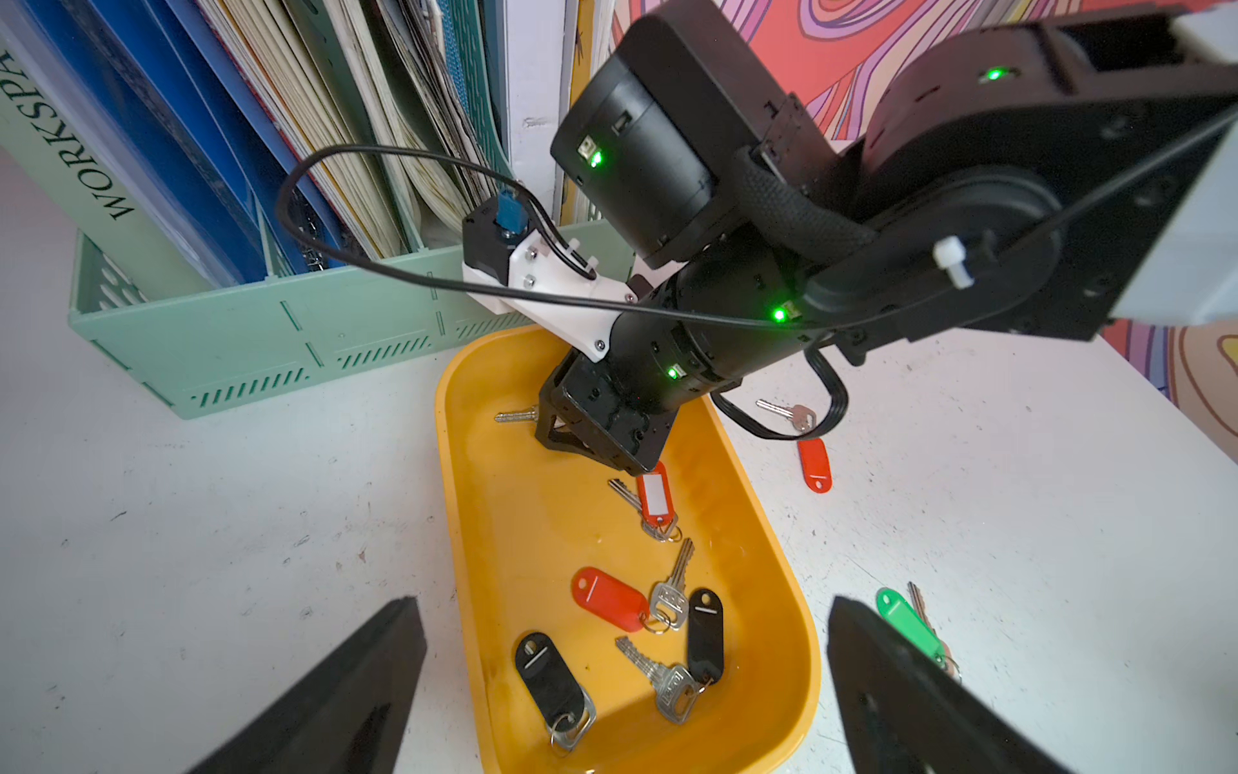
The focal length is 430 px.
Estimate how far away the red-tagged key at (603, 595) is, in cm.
25.9
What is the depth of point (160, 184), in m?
0.217
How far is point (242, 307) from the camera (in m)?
0.238
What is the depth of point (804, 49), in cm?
59.2
